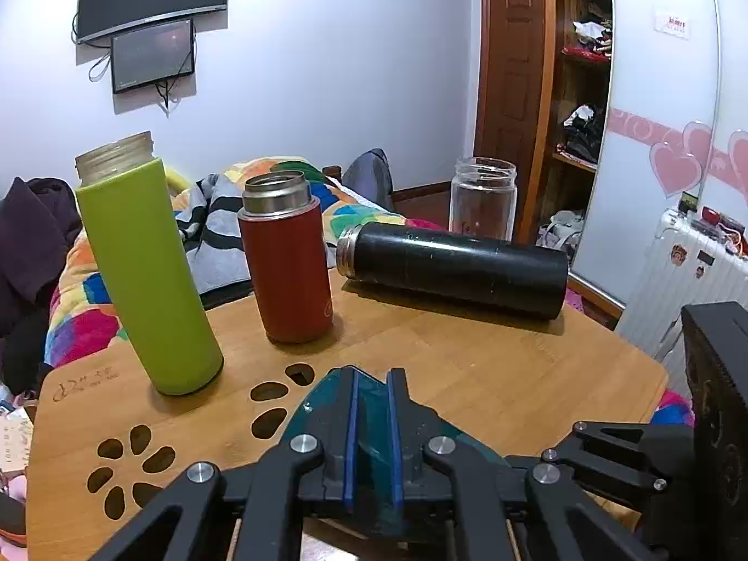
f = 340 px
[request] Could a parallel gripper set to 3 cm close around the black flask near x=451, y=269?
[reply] no
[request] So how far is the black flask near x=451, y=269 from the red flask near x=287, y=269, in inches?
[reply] roughly 5.2 in
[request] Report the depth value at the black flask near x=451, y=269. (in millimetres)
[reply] roughly 275 mm
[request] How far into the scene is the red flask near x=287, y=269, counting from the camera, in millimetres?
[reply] roughly 226 mm
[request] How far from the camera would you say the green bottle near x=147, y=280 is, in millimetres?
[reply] roughly 169 mm
